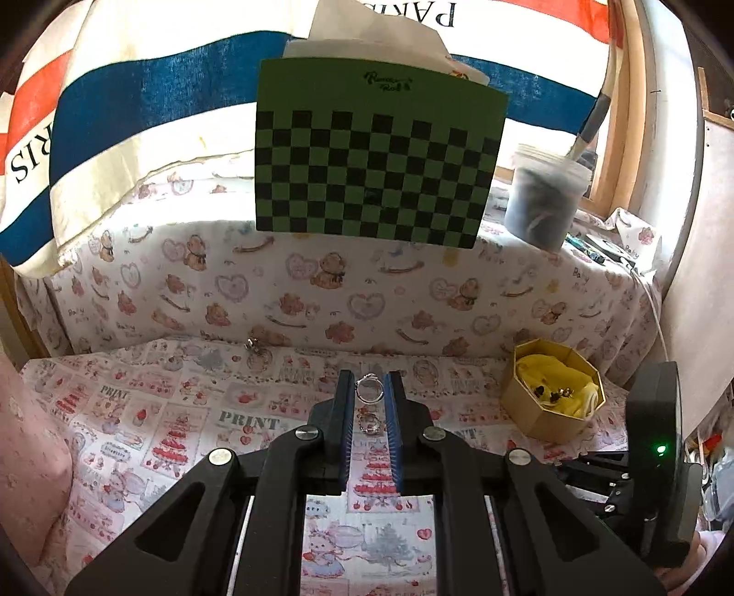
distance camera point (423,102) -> 5.8 inches
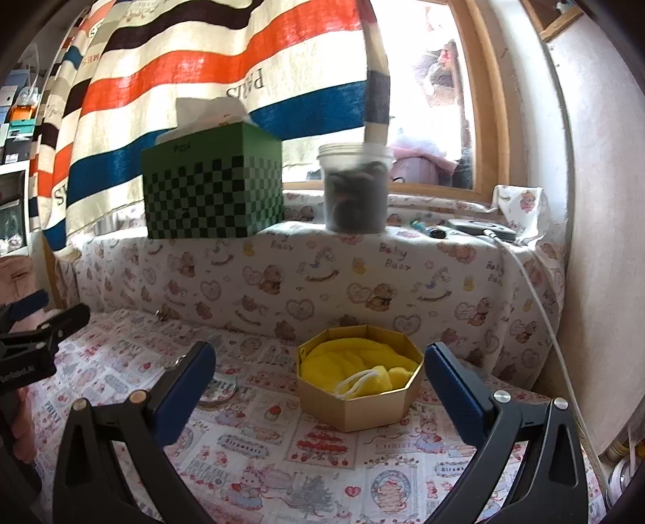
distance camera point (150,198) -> 10.6 inches
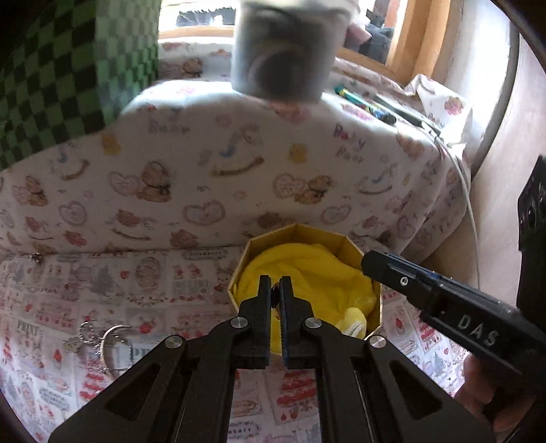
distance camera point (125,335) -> 5.1 inches
